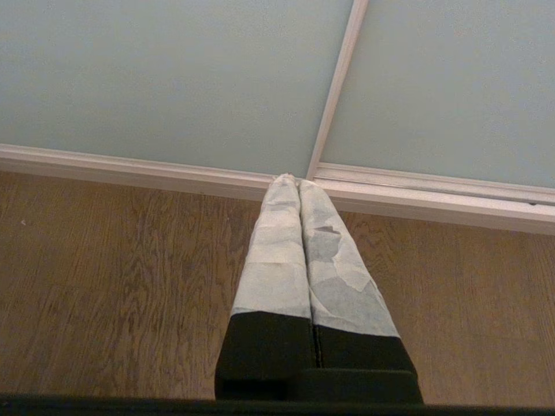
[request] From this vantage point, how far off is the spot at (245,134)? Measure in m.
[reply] about 0.59 m
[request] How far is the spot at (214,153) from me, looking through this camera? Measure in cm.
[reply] about 65 cm
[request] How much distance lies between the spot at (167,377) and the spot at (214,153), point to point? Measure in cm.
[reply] about 39 cm
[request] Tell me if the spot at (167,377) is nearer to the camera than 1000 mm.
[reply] yes
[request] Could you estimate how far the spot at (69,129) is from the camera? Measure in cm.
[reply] about 62 cm
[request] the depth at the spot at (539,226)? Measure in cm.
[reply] about 76 cm
